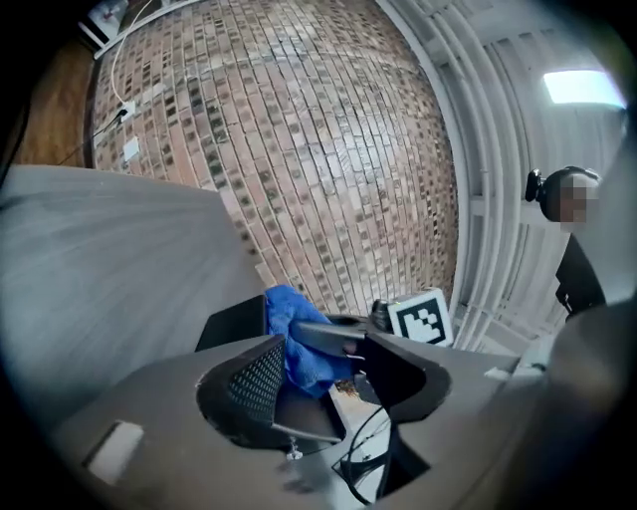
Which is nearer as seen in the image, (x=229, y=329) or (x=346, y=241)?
(x=229, y=329)

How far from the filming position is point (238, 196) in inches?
21.10

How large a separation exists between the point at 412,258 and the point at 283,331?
1.062 meters

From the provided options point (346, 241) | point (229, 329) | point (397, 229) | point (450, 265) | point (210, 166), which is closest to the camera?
point (229, 329)

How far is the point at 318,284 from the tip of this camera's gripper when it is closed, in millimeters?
670

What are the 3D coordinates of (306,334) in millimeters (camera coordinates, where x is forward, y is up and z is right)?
(164, -91, -20)

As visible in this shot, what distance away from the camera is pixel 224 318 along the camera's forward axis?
0.148 m

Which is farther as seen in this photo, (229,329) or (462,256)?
(462,256)

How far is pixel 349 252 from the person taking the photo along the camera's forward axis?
2.568 feet

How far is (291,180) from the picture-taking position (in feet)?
1.930

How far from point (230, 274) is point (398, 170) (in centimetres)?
94.7

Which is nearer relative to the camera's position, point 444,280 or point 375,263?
point 375,263

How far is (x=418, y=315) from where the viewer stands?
0.445 feet

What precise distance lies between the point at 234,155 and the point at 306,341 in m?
0.683

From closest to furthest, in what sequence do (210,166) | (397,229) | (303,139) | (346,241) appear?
(210,166)
(303,139)
(346,241)
(397,229)

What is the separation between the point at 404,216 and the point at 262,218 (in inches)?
31.72

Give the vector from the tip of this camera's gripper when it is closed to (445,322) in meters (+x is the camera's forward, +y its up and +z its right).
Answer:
(0.018, -0.017, 0.124)

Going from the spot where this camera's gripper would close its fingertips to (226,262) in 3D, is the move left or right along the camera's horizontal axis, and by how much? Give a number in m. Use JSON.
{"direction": "left", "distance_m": 0.215}

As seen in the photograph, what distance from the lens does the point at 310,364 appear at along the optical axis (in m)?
0.151

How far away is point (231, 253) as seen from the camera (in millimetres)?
339

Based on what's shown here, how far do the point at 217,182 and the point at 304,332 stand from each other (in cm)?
64.1

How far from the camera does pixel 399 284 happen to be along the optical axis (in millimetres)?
1002

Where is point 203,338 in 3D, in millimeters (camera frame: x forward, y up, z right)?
(126, -88, -130)

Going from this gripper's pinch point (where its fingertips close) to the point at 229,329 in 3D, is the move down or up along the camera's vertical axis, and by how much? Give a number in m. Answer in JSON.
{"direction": "down", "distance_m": 0.021}

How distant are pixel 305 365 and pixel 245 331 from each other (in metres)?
0.078

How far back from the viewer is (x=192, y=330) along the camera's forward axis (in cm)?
12.2

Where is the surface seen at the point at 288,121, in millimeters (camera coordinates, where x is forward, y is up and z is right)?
(503, 581, -148)
